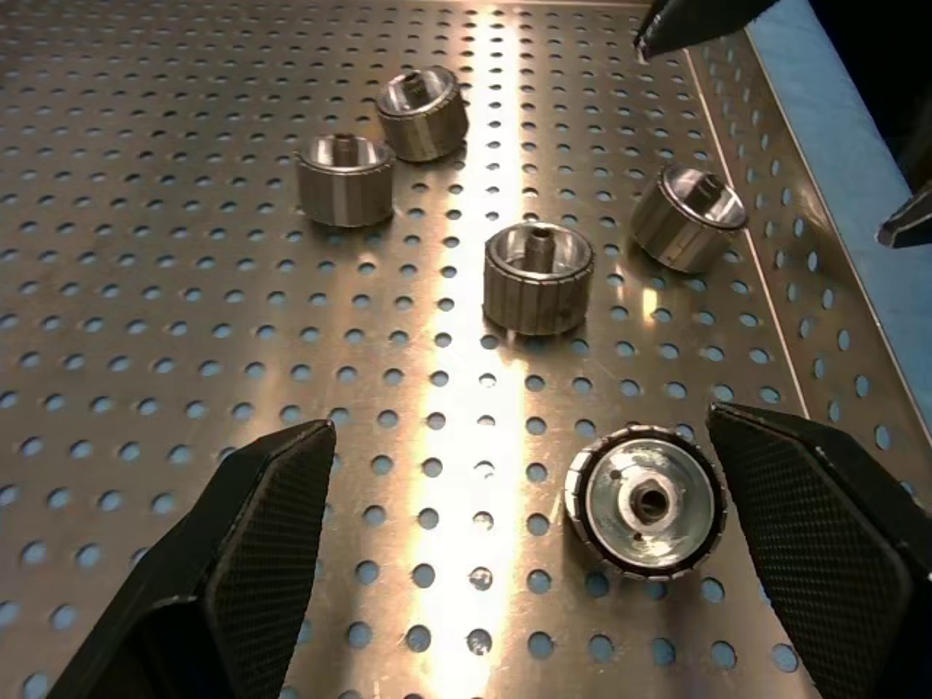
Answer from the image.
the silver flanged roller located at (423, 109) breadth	34 millimetres.
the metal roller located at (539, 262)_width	33 millimetres.
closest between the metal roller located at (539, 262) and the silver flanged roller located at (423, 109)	The metal roller.
